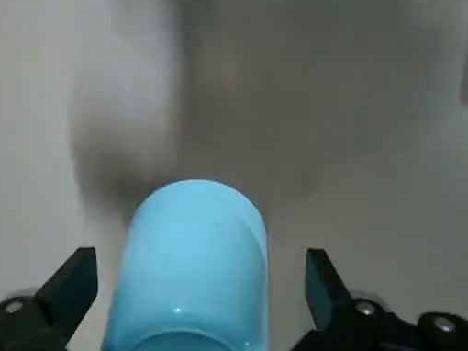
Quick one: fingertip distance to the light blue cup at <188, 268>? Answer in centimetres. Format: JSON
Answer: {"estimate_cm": 3.1}
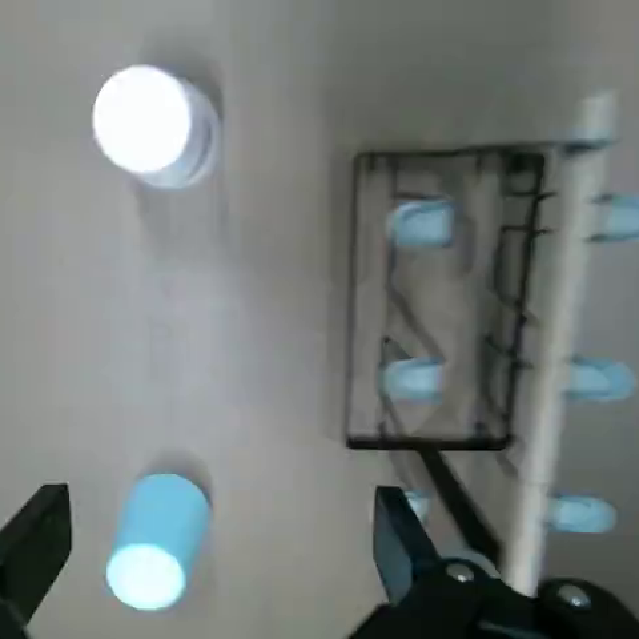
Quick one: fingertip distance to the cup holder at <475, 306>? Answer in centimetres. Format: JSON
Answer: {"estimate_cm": 30.5}
